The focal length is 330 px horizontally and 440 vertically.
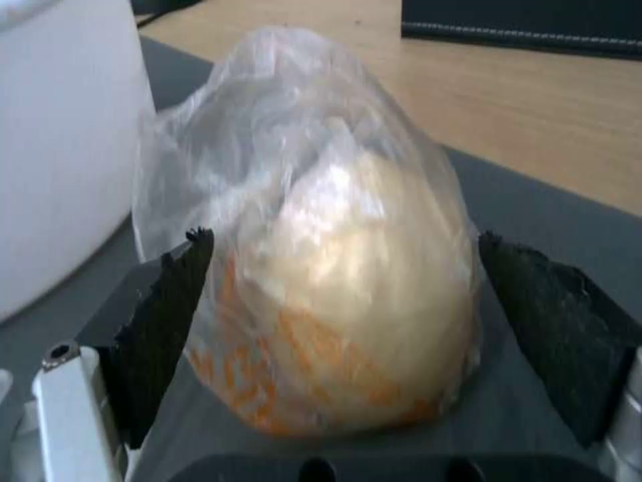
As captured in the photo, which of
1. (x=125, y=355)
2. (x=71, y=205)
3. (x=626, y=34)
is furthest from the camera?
(x=626, y=34)

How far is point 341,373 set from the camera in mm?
91

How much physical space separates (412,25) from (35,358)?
0.312 meters

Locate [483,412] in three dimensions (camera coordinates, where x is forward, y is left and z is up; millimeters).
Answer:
(103, -51, -40)

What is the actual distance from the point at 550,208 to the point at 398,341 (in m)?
0.108

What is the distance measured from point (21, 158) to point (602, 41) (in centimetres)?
34.3

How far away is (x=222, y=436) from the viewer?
0.109m

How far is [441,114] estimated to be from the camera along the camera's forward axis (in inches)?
8.30

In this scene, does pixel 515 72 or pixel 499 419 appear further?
pixel 515 72

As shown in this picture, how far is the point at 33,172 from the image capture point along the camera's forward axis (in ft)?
0.446

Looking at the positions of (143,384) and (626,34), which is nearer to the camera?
(143,384)

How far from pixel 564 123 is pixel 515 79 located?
50 mm

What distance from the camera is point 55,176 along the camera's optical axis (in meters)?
0.145

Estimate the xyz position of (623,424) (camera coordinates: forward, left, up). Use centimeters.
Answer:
(7.2, -6.7, -3.0)

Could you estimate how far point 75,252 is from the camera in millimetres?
164

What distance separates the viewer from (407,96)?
0.231 meters

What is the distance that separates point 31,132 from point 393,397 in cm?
15.9

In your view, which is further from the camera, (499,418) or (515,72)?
(515,72)

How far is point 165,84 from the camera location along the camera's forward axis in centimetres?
30.2

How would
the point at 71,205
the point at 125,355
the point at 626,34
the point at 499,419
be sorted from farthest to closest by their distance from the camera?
the point at 626,34 > the point at 71,205 > the point at 499,419 > the point at 125,355

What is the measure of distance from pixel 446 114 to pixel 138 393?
20.4 centimetres

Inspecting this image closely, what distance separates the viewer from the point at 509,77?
230mm

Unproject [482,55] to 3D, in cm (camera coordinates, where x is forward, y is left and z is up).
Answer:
(25.7, -12.7, 11.1)
